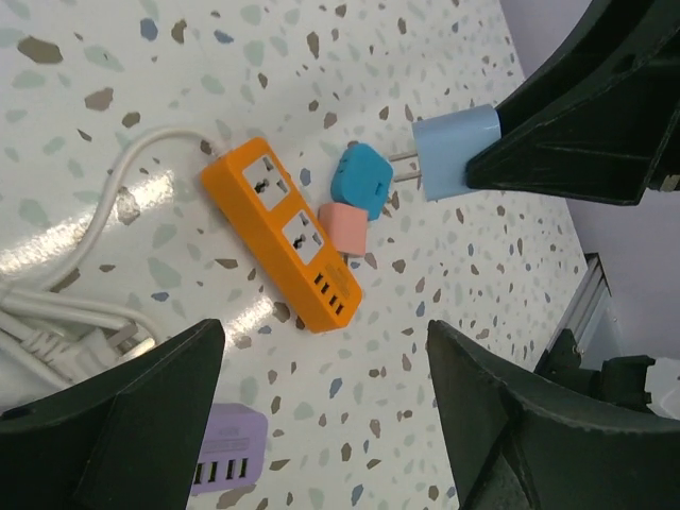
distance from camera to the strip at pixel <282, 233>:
30.2cm
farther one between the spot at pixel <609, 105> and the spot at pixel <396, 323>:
The spot at pixel <396, 323>
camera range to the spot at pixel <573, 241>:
72.4cm
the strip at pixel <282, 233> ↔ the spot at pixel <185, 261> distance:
7.1cm
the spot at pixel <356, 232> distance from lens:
36.4cm
